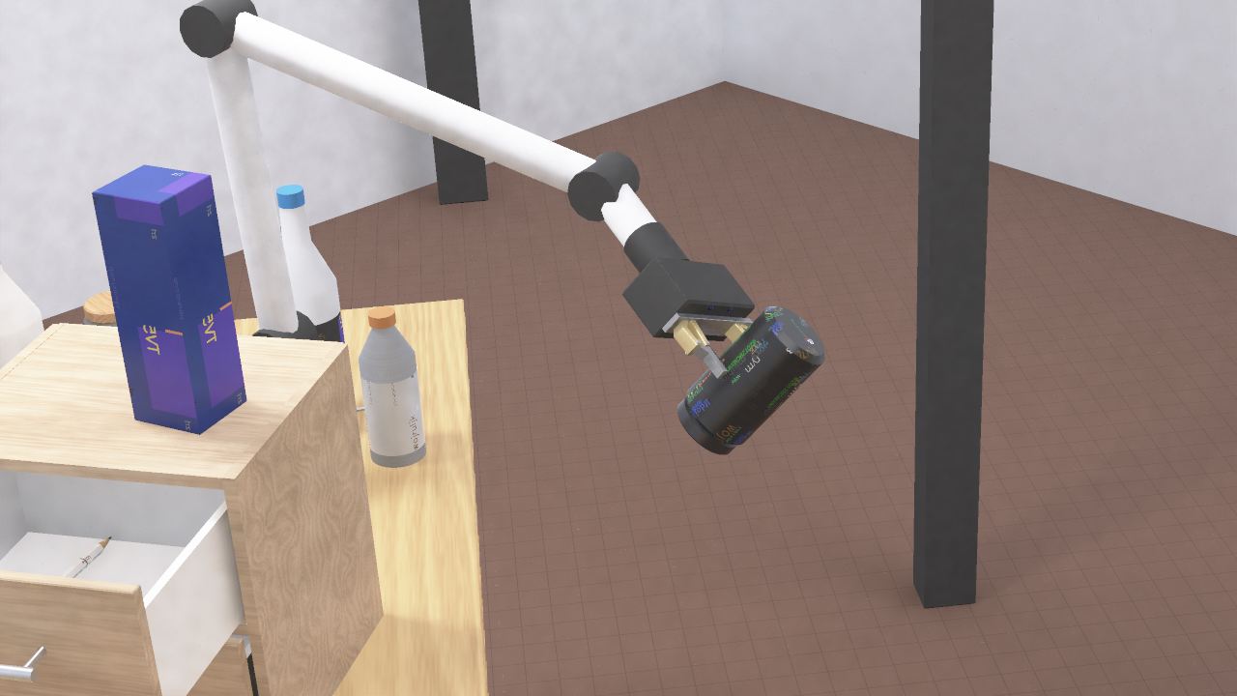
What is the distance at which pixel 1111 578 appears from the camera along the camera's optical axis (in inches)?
136.62

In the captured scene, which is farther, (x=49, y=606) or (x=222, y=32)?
(x=222, y=32)

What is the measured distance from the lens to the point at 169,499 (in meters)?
1.747

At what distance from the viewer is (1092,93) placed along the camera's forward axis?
4.950 m

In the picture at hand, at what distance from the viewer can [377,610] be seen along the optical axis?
1.918 m

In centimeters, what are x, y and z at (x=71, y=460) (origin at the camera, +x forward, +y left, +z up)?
(163.2, 45.7, -9.4)

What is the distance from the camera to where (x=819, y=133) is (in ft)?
18.209

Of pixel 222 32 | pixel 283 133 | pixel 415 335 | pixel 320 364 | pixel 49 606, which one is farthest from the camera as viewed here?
pixel 283 133

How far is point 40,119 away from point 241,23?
282.6cm

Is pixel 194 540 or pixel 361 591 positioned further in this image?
pixel 361 591

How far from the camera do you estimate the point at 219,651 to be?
166.0 cm

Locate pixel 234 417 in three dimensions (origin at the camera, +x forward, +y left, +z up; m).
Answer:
(1.685, 0.332, -0.060)

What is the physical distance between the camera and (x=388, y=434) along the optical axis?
2179 mm

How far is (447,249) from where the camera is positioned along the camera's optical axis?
495.6 centimetres

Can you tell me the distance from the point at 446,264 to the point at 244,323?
7.609 ft

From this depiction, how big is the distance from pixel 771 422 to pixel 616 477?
376mm

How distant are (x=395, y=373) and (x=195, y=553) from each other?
23.64 inches
